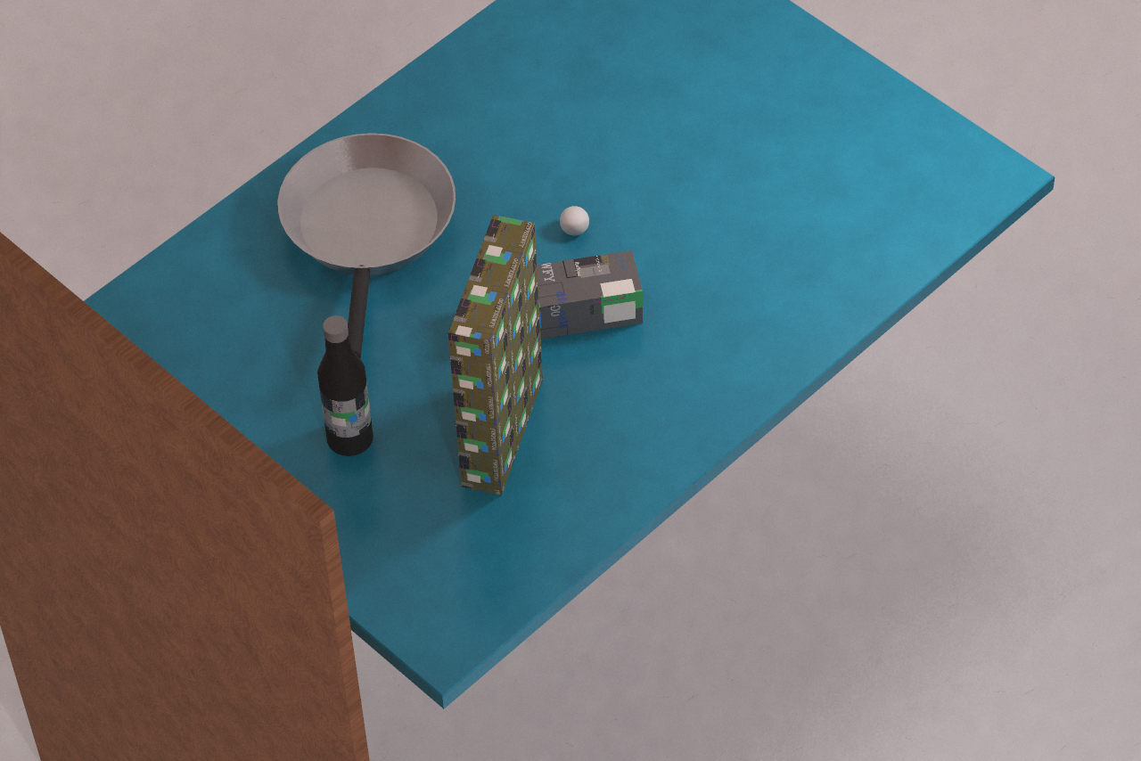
Operator: Does the box @ (496, 354) lie beyond 800 centimeters of the camera?
A) Yes
B) No
Robot: B) No
Operator: Need depth of the pan @ (366, 209) from the camera.
A) 433 centimeters
B) 2054 centimeters
C) 4473 centimeters
D) 943 centimeters
Robot: A) 433 centimeters
Operator: Does the gap between the lens and the bottle @ (344, 392) exceed 200 centimeters?
A) Yes
B) No
Robot: A) Yes
Operator: does the camera sit more than 840 centimeters from the ball @ (574, 220)
A) No
B) Yes
Robot: A) No
